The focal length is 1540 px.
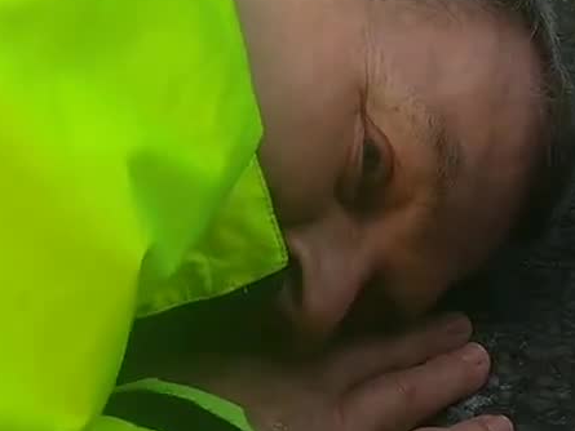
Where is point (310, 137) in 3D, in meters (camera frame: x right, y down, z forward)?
(0.01, -0.04, 0.86)

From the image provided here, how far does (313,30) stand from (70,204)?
29 cm

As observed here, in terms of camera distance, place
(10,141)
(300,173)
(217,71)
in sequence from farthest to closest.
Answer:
(300,173) > (217,71) > (10,141)

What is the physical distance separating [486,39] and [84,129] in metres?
0.36

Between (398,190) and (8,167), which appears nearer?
(8,167)

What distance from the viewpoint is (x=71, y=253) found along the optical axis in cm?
63

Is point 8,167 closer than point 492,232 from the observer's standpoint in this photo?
Yes

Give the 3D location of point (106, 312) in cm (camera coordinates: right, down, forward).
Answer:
(-8, 4, 64)

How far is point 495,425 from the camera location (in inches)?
35.7

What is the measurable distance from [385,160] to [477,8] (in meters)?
0.12

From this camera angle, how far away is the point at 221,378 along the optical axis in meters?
0.91

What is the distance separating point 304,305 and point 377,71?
0.14m

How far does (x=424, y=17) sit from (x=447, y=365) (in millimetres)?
216

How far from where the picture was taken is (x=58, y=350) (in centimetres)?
64

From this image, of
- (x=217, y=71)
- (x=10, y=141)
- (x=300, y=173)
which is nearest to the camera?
(x=10, y=141)

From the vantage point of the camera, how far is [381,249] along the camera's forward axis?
916 millimetres

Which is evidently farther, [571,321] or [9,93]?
[571,321]

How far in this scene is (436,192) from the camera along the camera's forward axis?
903mm

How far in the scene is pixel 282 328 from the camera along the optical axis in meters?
0.92

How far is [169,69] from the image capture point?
71 cm

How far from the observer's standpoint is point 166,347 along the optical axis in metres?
0.93

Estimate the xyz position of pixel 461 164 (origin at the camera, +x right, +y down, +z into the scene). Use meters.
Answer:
(0.10, -0.03, 0.90)

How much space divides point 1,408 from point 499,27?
454mm
